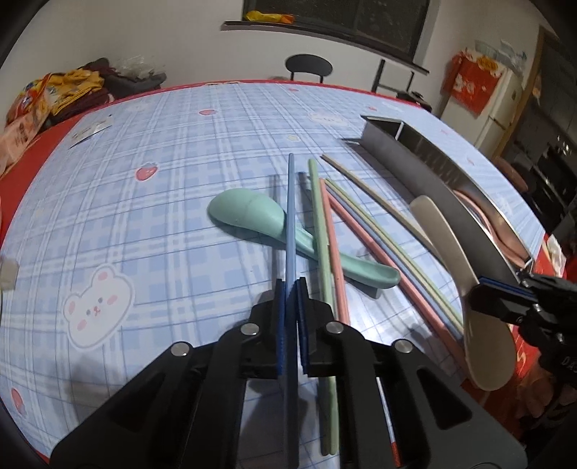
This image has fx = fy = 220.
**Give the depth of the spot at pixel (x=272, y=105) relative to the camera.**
332mm

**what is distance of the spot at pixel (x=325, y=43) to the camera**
945mm

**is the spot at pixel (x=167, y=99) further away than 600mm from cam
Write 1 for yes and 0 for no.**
0

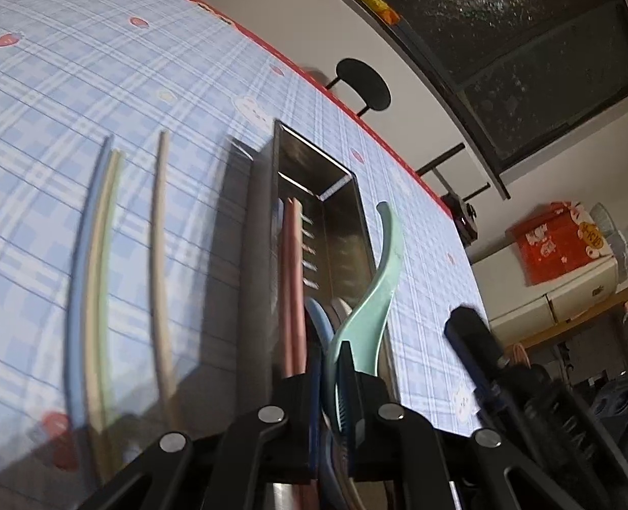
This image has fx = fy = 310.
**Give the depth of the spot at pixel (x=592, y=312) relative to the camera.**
1436mm

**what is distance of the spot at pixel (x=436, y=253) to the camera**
496mm

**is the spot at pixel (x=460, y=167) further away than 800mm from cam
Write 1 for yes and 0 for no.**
1

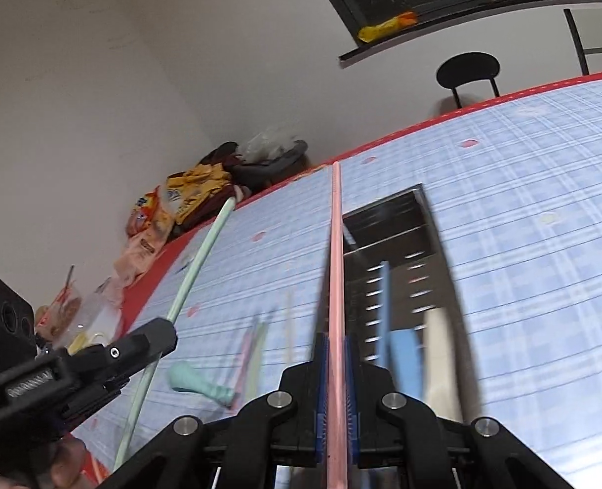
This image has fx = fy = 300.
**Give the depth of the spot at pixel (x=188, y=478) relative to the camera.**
52mm

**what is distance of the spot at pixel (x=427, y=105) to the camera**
1096mm

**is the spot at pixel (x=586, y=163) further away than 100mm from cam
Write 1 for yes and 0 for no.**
1

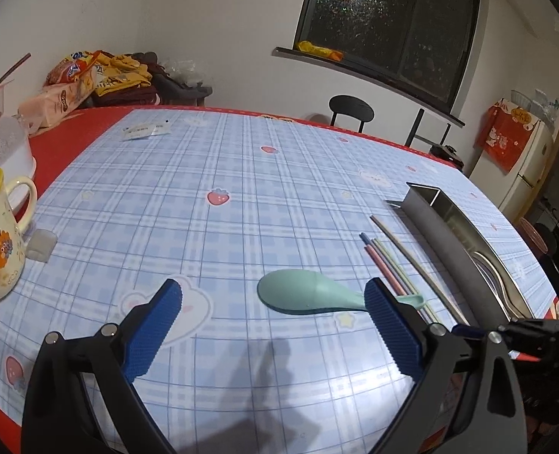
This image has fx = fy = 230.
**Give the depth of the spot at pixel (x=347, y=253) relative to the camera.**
228mm

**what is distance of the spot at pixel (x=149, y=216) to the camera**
204mm

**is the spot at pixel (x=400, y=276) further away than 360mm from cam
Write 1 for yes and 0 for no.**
0

